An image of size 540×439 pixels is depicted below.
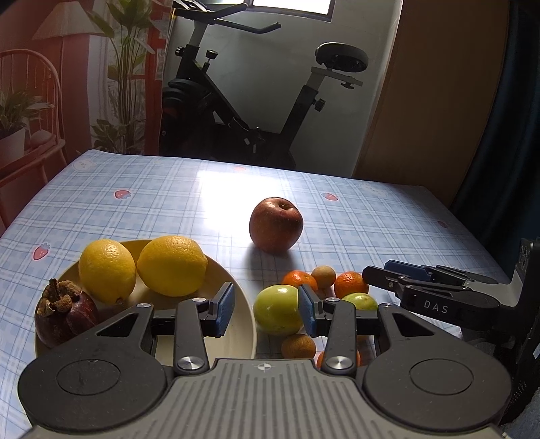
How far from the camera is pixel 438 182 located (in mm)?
573

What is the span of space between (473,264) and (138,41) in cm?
115.3

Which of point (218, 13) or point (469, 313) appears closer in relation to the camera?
point (469, 313)

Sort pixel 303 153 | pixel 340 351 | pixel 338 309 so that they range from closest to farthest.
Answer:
pixel 340 351
pixel 338 309
pixel 303 153

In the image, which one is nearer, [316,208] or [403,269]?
[403,269]

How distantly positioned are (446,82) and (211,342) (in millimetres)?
705

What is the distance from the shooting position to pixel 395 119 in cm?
53.1

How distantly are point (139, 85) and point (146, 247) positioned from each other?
877mm

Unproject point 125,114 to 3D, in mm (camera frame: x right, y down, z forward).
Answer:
(-527, -421, 765)

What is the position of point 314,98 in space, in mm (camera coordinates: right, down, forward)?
(177, -484, 845)

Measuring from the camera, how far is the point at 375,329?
3.43 inches

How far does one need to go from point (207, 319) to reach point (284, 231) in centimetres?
18.1

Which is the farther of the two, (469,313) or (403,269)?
(403,269)

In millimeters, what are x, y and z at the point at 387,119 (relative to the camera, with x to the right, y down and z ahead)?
(304, -271, 539)

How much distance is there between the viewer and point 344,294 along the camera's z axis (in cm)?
23.4

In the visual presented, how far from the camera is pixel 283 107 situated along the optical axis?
1.111 metres

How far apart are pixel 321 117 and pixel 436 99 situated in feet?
2.438

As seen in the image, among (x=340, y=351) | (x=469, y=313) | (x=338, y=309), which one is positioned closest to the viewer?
(x=340, y=351)

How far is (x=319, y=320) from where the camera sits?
95 millimetres

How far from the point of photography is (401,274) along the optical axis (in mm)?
215

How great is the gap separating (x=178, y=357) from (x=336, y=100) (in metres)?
1.268

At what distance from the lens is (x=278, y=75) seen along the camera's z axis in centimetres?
104.1

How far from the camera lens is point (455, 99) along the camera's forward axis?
43.6 cm
